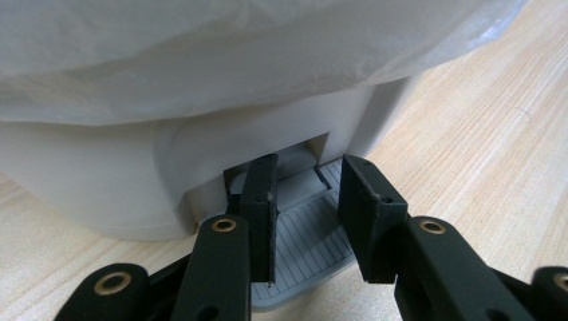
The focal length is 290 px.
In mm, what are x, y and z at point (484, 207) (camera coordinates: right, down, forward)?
(91, 21, 131)

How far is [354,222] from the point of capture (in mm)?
85

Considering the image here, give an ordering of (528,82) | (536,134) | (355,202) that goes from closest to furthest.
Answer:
(355,202) < (536,134) < (528,82)

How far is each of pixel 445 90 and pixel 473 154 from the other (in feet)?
0.164

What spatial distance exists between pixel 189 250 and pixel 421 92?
15.7cm

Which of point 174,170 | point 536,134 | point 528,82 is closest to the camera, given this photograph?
point 174,170

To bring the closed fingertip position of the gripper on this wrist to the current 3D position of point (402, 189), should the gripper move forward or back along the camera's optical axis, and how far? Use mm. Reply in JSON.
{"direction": "forward", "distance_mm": 21}

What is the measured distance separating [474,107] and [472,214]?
0.076 meters

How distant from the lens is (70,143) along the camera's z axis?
0.047 meters

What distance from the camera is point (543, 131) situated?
0.534 ft

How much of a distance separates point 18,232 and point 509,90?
10.47 inches

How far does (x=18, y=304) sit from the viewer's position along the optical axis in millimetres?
97

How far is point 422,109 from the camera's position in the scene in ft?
0.550

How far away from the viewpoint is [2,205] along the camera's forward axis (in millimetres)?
117

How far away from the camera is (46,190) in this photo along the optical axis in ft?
0.202

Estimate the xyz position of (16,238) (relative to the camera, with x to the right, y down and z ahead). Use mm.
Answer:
(-101, 30, 110)

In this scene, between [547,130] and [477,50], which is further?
[477,50]

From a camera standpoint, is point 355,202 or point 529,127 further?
point 529,127

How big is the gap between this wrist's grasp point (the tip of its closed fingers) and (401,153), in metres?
0.061

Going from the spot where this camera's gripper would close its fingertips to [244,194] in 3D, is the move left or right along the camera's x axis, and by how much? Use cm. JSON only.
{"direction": "left", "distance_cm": 2.0}

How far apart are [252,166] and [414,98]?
127 millimetres

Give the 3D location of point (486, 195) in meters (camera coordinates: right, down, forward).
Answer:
(0.095, 0.016, 0.135)

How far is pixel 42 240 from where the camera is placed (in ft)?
0.361

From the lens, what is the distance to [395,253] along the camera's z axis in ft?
0.235

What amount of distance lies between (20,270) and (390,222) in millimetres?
127

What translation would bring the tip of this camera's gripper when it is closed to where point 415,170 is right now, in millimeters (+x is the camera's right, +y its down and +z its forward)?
(55, -3, 28)
